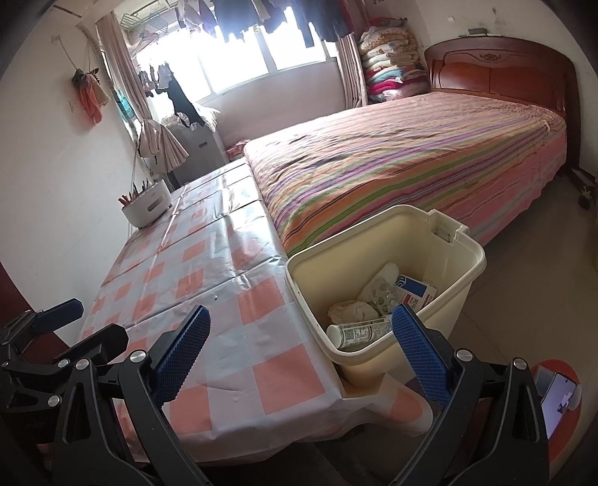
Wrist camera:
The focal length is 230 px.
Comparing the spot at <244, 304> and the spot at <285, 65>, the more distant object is the spot at <285, 65>.
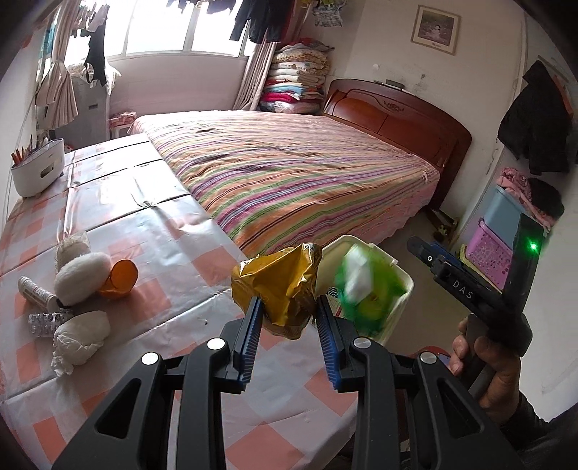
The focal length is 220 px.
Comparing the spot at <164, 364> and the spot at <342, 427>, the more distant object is the spot at <342, 427>.
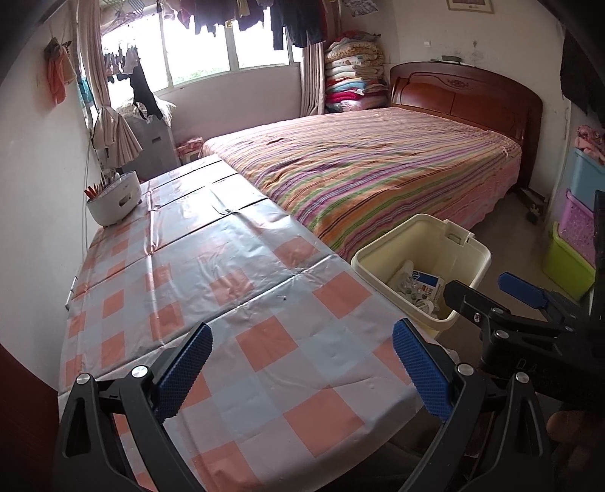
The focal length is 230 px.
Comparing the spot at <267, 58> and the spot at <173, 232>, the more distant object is the spot at <267, 58>.
